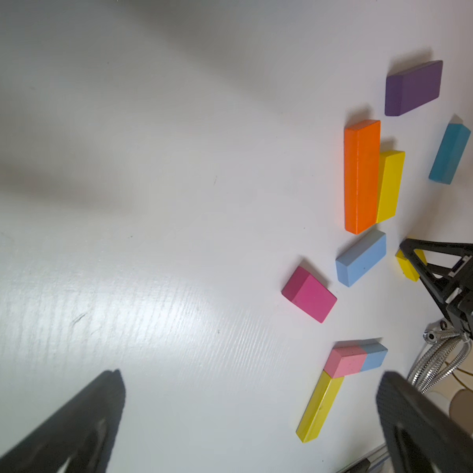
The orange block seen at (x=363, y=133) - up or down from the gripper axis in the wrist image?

up

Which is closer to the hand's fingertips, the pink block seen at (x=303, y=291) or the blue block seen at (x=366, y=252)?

pink block

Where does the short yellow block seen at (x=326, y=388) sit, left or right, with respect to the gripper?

right

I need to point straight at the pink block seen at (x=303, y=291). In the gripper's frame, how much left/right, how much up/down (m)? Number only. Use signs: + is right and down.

(+0.04, +0.06)

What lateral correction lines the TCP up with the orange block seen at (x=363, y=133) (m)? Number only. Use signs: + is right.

+0.09

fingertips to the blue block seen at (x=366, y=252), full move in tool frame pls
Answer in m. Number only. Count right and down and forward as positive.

(+0.11, +0.04, +0.17)

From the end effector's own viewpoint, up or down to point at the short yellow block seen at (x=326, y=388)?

down

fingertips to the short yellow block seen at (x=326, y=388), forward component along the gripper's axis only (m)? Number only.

0.14

